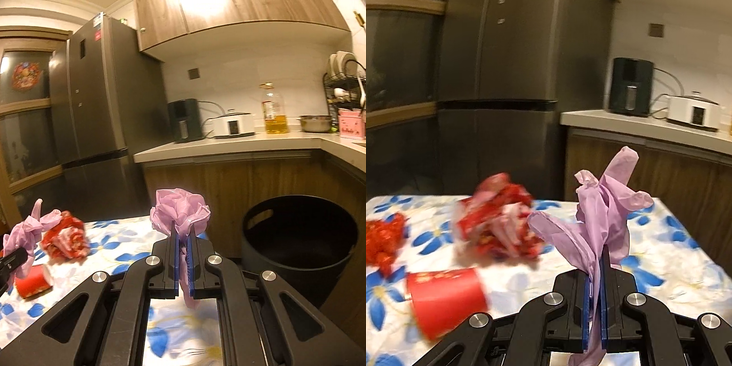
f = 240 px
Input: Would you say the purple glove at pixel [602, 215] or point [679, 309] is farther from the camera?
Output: Point [679, 309] is the farther one.
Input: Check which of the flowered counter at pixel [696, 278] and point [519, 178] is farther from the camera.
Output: Looks like point [519, 178].
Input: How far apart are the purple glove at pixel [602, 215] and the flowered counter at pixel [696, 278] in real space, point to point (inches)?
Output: ~11 in
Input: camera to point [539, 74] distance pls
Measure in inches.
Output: 32 in from the camera.
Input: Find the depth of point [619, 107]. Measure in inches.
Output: It's about 43 in away.
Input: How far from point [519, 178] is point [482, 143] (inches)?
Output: They're about 10 in apart.
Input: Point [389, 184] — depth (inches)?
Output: Close to 43 in.
